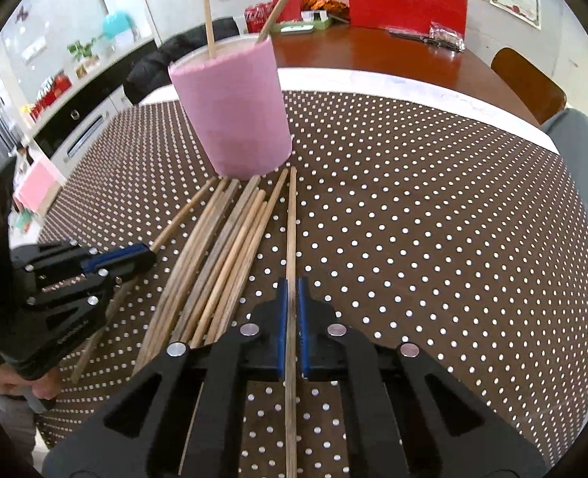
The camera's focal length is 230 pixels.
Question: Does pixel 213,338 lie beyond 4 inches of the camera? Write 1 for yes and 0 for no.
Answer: 1

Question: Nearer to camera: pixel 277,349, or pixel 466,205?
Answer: pixel 277,349

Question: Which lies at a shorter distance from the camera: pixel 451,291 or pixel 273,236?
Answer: pixel 451,291

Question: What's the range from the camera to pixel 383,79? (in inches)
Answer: 10.3 inches

